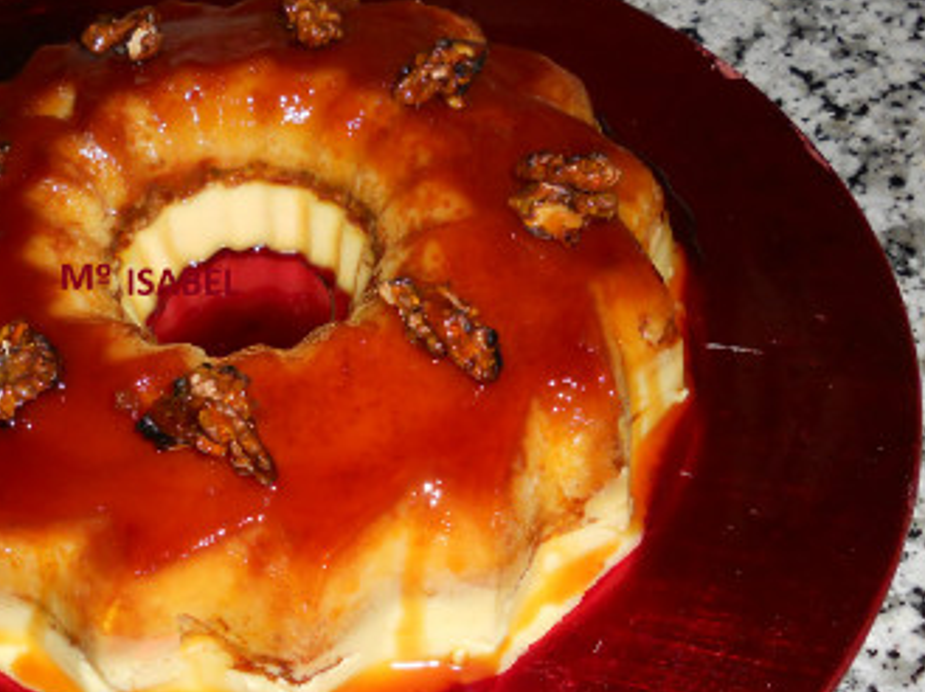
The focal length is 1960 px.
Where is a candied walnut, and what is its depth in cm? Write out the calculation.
Location: (212, 420)
Endpoints: (167, 392), (276, 471)
Apparent size = √((276 - 167)² + (471 - 392)²) = 135 px
Actual size ≈ 3.3 cm
Depth = focal length × actual size / apparent size = 1960 × 3.3 / 135 = 47.9 cm
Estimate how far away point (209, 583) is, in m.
0.475
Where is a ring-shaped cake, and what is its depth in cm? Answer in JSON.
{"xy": [257, 448], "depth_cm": 47.4}
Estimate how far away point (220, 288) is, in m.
0.581
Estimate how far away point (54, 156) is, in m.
0.548
